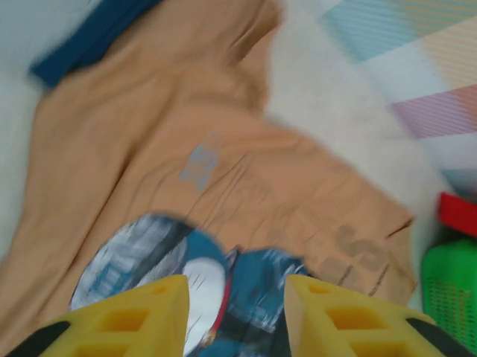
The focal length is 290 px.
**Question:** How far forward of the tool tip is the tan cloth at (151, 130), along the tool axis?
**Answer:** 203 mm.

**Question:** On which side, left or right, of the fingers is the tan cloth?
**Answer:** Left.

